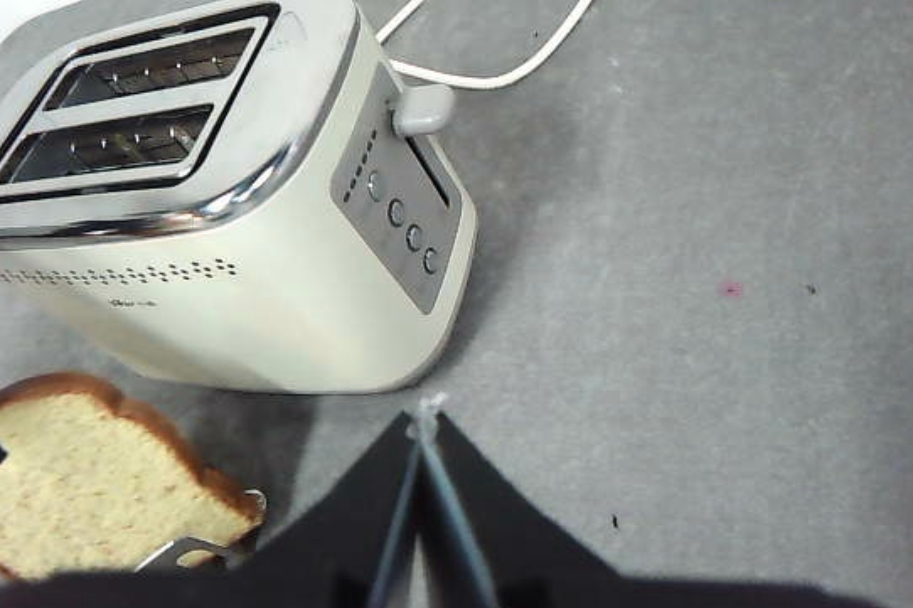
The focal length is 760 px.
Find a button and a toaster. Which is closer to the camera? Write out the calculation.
Button: at (421, 108), depth ~ 36.0 cm
Toaster: at (218, 233), depth ~ 31.5 cm
Compare the depths: 31.5 < 36.0
Answer: toaster
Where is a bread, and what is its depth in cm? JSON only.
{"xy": [73, 482], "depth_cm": 34.1}
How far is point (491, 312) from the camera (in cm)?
44.5
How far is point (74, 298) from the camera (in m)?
0.408
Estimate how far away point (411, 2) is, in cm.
65.3
